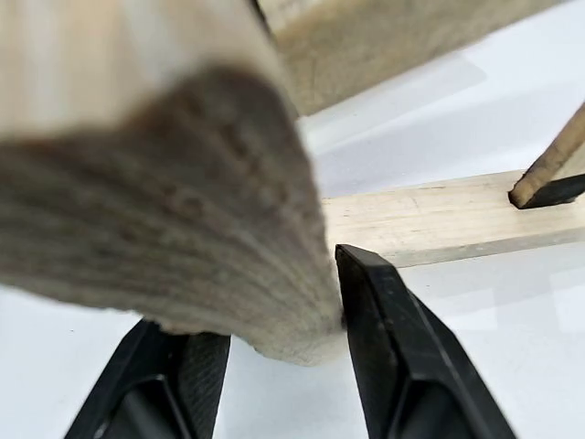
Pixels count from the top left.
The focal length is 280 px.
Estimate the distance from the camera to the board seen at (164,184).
3.8 cm

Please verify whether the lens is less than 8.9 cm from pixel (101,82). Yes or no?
Yes

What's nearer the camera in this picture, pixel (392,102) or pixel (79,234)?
Pixel (79,234)

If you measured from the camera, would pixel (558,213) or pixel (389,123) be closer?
Pixel (558,213)

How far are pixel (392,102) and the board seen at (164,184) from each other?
21.7 cm

